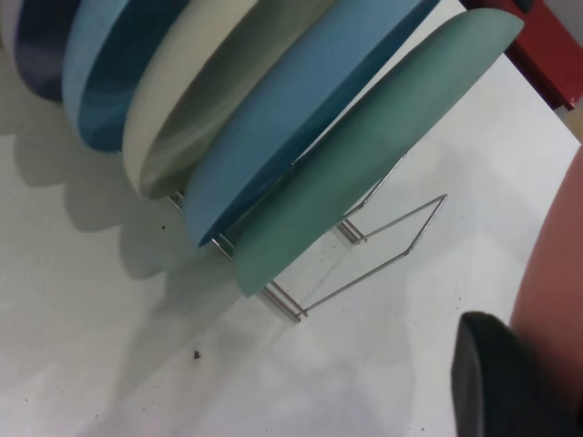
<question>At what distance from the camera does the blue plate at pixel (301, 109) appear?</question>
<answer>0.206 meters</answer>
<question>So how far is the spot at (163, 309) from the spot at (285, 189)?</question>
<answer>0.114 meters</answer>
